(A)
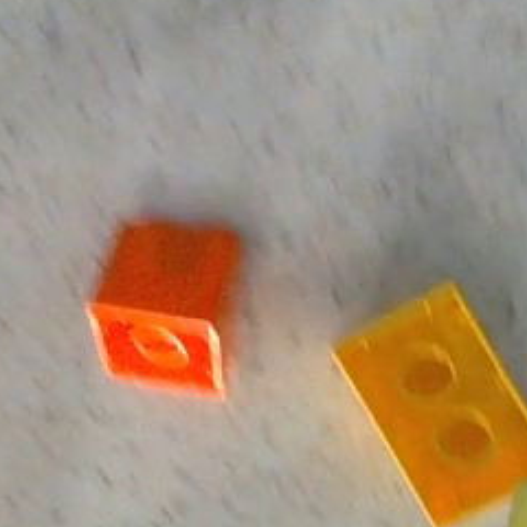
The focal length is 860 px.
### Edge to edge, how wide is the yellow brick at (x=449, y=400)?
Roughly 3.1cm

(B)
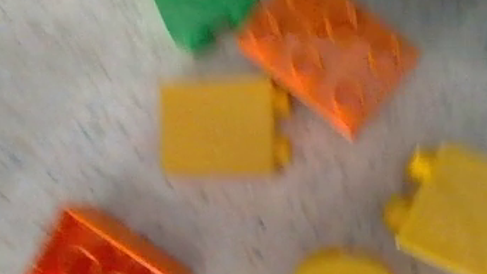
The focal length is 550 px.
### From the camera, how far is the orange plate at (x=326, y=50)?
Roughly 16.7cm

